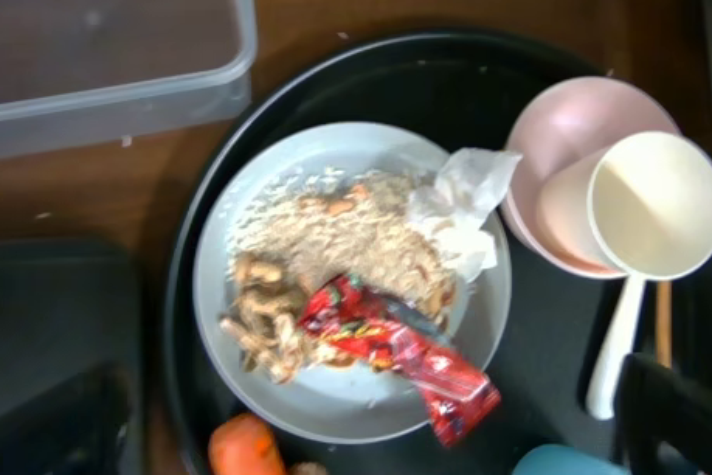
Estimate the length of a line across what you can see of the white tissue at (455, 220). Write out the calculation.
Actual size ≈ 7.1 cm
Endpoints: (444, 266), (472, 150)
Size in the image = sqrt((472 - 444)^2 + (266 - 150)^2) = 119 px
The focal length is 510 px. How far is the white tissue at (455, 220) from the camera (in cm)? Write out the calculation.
Depth = focal length * actual size / size in the image = 510 * 7.1 / 119 = 30.4 cm
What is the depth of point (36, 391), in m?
0.284
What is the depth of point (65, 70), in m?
0.309
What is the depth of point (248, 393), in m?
0.280
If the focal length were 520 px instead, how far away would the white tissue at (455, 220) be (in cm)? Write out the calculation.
Depth = focal length * actual size / size in the image = 520 * 7.1 / 119 = 31.0 cm
